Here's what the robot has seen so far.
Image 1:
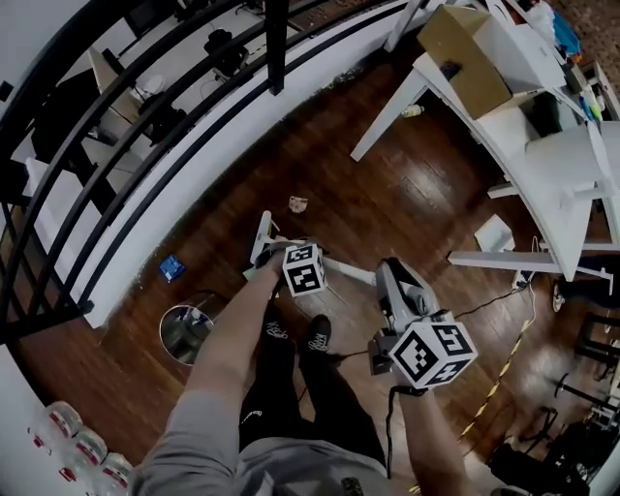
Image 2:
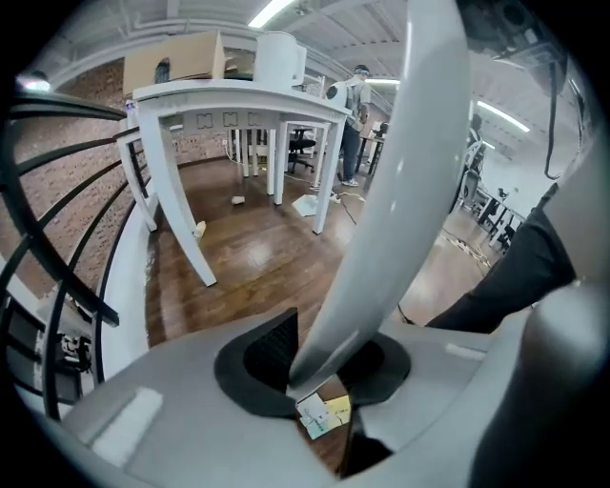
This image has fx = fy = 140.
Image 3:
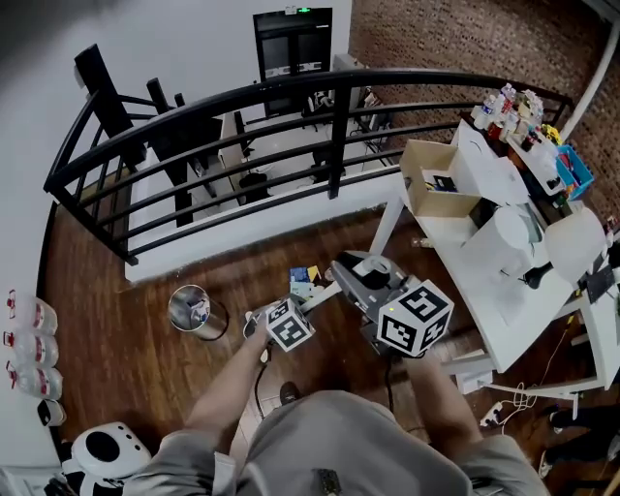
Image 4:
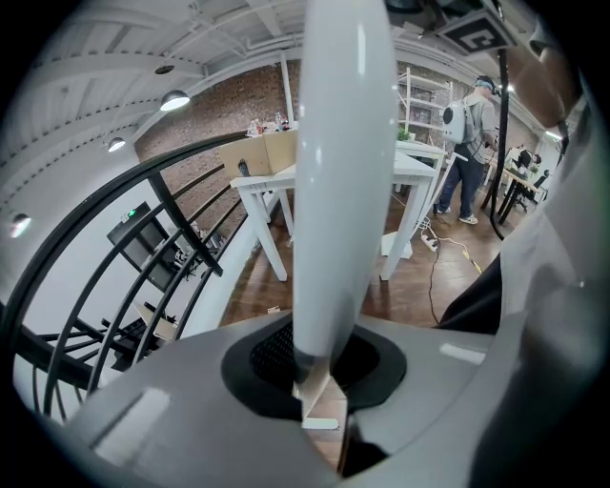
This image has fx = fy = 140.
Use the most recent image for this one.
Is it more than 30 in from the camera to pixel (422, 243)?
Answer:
yes
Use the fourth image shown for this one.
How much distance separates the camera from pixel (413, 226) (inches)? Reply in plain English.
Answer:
It's about 23.8 in away.
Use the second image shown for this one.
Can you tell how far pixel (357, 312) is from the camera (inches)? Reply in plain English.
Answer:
I'd say 2.3 in.
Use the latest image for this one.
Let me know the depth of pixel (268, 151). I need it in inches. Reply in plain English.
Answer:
The camera is 16.1 in from pixel (268, 151).
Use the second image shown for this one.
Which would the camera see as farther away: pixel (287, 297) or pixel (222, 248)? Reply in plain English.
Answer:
Pixel (222, 248), it's more distant.
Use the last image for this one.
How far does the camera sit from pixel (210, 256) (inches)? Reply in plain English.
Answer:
Depth: 34.8 in.
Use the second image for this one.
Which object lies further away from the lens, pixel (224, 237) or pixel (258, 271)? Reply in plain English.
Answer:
Pixel (224, 237), I'd say.
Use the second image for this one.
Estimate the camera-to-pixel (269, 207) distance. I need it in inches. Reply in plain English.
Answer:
Roughly 48.5 in from the viewpoint.
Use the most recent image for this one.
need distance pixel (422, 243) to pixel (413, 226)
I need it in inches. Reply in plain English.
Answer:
Looks like 30.0 in.
